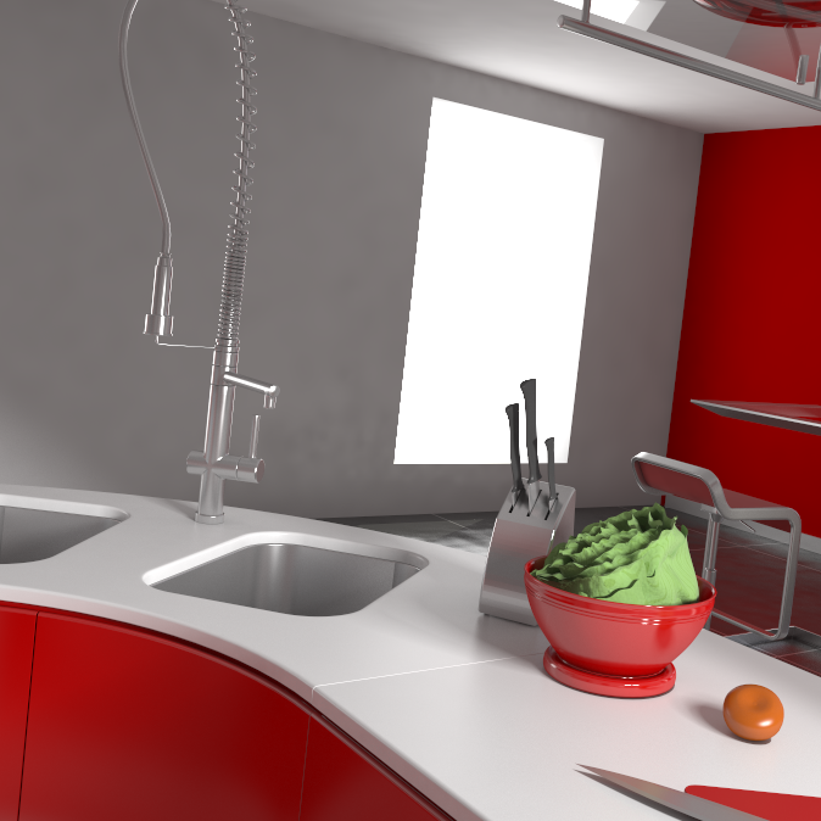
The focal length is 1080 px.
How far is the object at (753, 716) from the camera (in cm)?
114.6
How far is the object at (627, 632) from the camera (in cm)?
128.5
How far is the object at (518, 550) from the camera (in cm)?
151.3
